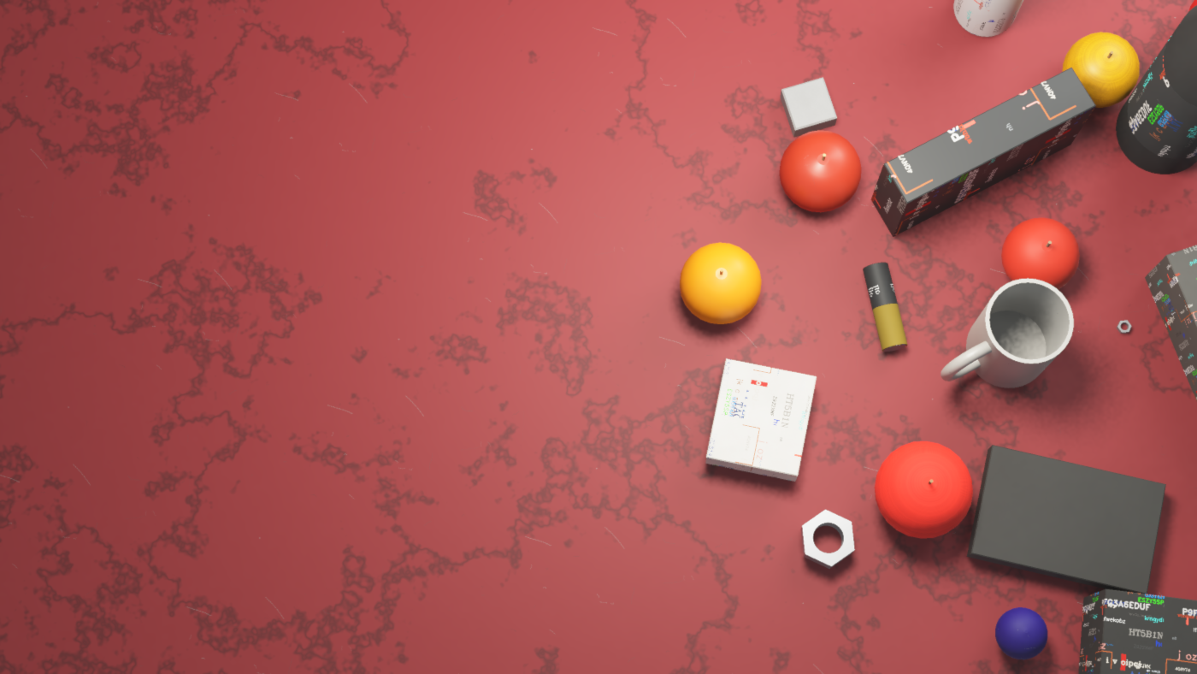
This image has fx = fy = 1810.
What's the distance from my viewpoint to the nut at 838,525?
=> 1.42 m
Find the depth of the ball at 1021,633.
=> 1.38 m
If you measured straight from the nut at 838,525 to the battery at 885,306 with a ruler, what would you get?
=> 0.18 m
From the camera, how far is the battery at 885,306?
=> 1.46 m
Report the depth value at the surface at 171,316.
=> 1.50 m
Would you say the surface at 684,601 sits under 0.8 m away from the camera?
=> No
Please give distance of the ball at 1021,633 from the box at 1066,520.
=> 0.10 m
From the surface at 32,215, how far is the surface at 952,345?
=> 0.77 m
